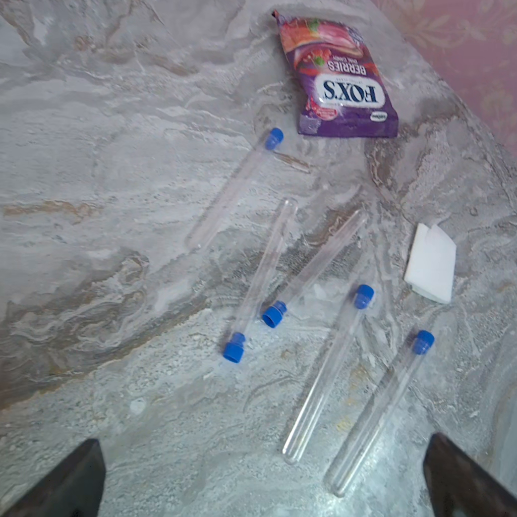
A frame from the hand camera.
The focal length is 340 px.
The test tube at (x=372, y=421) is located 23.2 cm from the end effector's fingertips.
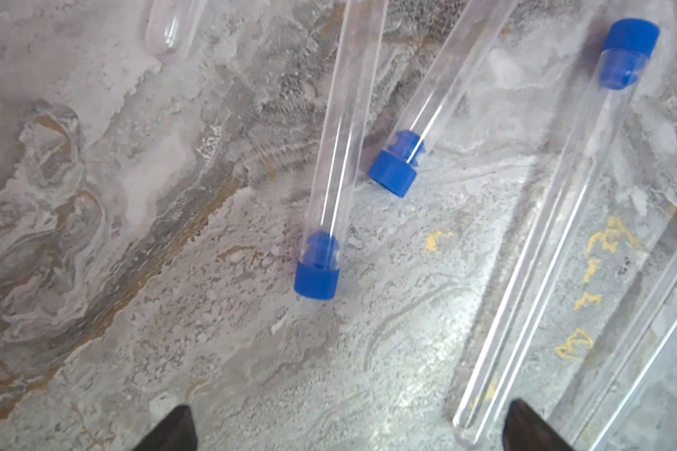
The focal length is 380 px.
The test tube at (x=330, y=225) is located 6.7 cm from the end effector's fingertips.
